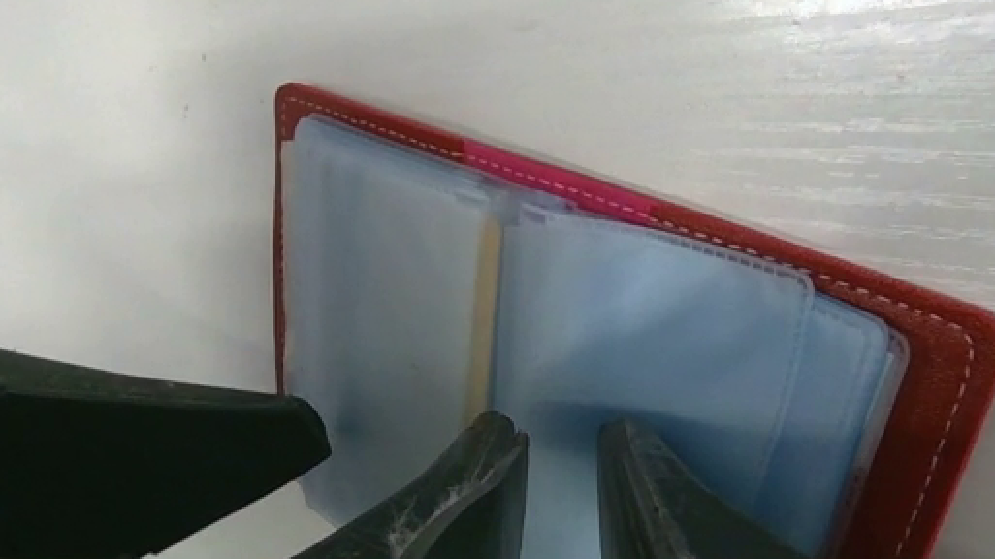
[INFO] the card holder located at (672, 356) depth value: 6 inches
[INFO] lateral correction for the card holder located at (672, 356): right
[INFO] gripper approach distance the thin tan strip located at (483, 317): 1 inch
